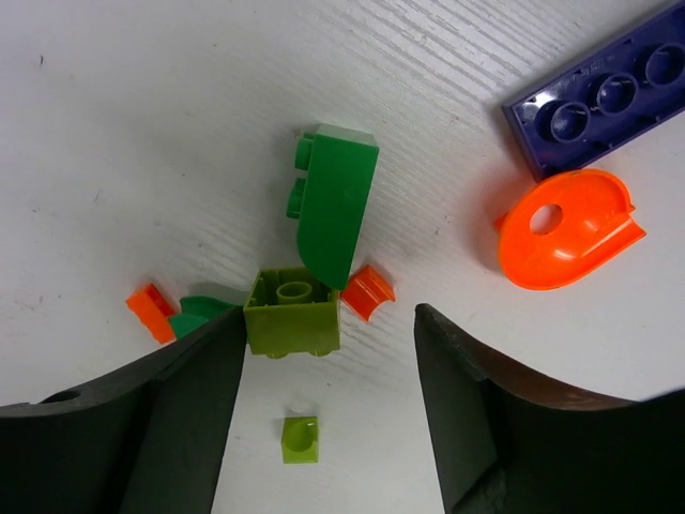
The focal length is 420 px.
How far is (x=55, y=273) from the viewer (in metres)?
0.169

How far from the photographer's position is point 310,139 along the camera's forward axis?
12.6 cm

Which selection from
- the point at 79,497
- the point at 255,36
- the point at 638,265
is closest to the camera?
the point at 79,497

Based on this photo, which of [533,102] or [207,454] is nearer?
[207,454]

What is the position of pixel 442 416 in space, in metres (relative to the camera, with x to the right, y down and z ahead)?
(0.025, 0.040, 0.108)

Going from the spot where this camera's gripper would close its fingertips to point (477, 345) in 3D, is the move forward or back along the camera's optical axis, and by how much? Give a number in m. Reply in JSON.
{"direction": "back", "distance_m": 0.046}

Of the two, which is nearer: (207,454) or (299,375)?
(207,454)

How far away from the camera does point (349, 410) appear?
0.199 metres

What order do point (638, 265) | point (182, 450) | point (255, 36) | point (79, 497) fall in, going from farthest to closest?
point (638, 265)
point (255, 36)
point (182, 450)
point (79, 497)

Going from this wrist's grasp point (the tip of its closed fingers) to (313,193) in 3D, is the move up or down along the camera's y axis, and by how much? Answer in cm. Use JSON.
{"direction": "up", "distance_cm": 3.9}

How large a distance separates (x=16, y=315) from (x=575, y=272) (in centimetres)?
22.5

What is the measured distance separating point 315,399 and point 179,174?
4.53 inches

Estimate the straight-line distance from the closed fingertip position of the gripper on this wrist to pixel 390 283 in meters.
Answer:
0.034

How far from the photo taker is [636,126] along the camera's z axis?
0.453 ft

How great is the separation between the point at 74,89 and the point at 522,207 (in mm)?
155

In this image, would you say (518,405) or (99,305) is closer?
(518,405)

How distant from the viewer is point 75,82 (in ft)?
0.462

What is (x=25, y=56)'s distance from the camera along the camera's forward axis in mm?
138

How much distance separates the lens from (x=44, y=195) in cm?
15.6

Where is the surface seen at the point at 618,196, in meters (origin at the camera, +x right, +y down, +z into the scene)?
(0.091, -0.021, 0.139)

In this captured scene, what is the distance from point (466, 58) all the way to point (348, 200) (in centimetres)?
6.4

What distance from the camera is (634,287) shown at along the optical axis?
6.86 inches

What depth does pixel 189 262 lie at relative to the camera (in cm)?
16.8

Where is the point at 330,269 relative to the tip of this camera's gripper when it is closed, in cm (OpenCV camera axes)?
(0.1, -1.6, -1.2)

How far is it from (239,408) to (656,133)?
0.203 metres

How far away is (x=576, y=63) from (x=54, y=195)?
0.627ft

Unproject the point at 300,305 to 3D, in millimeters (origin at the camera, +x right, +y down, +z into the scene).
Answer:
(-15, 15, 141)
